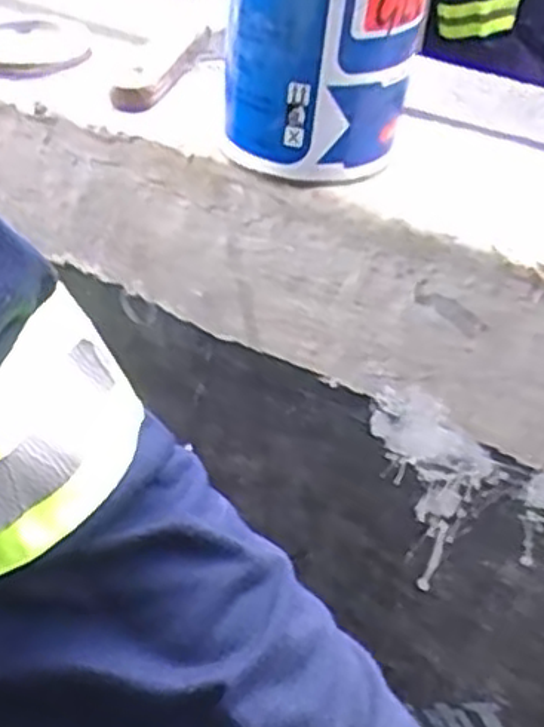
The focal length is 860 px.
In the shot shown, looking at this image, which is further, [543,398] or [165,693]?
[543,398]

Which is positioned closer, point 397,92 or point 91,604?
point 91,604

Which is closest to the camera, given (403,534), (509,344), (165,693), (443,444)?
(165,693)

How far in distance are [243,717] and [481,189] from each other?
44.2cm

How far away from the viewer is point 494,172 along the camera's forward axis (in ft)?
1.927

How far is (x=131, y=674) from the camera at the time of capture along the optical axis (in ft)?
0.818

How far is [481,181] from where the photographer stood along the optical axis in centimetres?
59.5

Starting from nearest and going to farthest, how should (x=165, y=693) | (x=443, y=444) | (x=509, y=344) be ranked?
(x=165, y=693) < (x=509, y=344) < (x=443, y=444)

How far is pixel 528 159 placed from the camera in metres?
0.551

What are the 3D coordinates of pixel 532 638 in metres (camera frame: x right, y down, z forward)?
(0.168, 0.178, 0.560)

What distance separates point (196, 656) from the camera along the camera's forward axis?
0.843ft

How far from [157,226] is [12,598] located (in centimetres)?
33.8

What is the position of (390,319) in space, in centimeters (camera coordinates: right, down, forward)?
(6.6, -2.4, 49.9)

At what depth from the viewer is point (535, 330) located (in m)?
0.458

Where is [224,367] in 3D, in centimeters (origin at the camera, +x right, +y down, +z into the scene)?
(-3.2, 0.3, 58.2)

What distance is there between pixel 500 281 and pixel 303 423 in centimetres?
17.3

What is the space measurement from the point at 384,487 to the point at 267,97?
254 millimetres

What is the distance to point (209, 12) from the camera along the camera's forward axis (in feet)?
2.137

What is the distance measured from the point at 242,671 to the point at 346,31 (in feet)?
1.054

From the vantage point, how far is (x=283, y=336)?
1.789 ft

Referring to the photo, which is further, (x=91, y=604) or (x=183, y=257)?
(x=183, y=257)

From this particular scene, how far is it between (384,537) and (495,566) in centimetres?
7.5

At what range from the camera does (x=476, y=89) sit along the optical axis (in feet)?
1.919
